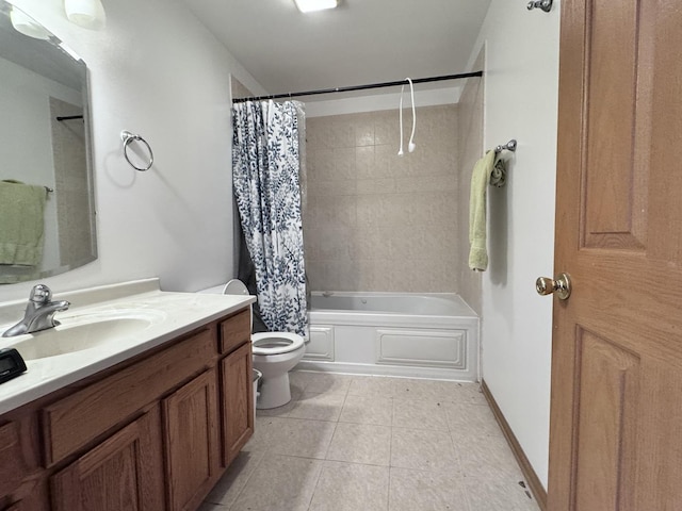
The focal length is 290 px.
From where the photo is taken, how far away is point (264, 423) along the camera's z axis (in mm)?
1687

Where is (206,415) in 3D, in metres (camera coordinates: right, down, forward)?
(-0.50, 0.59, 1.07)

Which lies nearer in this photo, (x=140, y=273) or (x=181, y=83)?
(x=140, y=273)

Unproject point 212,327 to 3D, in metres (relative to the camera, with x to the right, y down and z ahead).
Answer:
(-0.49, 0.28, 1.11)

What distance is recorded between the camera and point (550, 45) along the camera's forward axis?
3.55 feet

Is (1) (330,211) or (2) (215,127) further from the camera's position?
(1) (330,211)

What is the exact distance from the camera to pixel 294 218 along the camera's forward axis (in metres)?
2.12

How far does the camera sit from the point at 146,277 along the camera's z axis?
1.44m

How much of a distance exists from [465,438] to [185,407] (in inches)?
54.7

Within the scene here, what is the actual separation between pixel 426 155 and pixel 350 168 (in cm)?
77

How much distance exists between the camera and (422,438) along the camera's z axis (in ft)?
5.06

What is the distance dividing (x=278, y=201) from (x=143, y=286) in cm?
105

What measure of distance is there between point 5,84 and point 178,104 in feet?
2.64

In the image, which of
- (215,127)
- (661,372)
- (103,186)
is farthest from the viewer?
(215,127)

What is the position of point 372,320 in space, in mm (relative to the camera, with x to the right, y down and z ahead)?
(244, 508, 2246)

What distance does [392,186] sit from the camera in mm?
2941

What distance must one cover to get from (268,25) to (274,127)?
612 millimetres

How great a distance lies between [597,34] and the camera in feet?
2.09

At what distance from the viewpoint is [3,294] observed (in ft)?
3.08

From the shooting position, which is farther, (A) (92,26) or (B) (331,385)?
(B) (331,385)

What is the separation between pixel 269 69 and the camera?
8.01ft

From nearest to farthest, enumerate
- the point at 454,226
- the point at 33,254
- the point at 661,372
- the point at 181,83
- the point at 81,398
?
the point at 661,372
the point at 81,398
the point at 33,254
the point at 181,83
the point at 454,226

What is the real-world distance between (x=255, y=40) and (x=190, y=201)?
127cm
